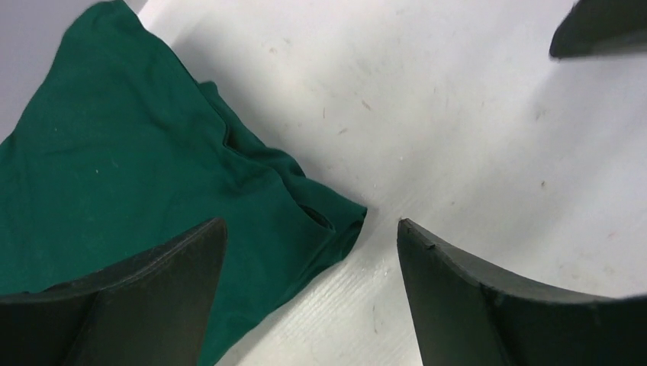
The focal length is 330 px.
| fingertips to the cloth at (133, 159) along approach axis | 104 mm. |
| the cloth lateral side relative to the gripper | Left. |
